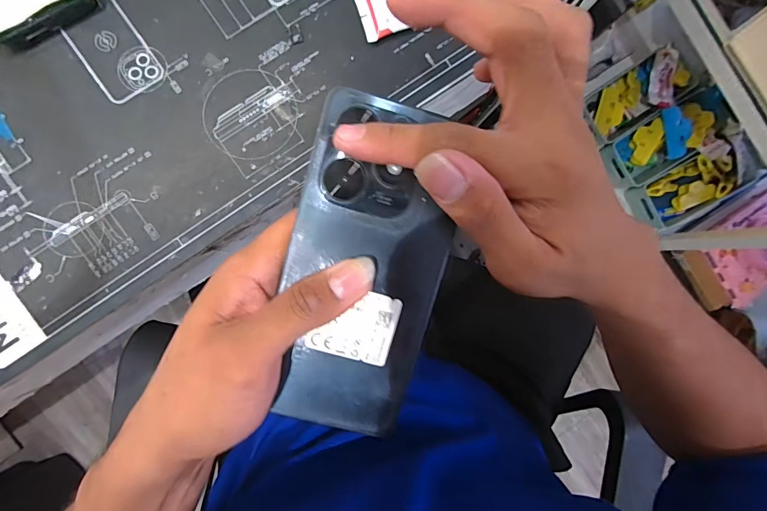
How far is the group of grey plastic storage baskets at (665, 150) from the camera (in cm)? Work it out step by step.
Endpoints: (624, 73), (712, 209)
Physical span ≈ 32.5 cm
Apparent span = √((712 - 624)² + (209 - 73)²) = 162 px
Focal length ≈ 390 px
Distance = focal length × physical span / apparent span = 390 × 32.5 / 162 = 78.2 cm
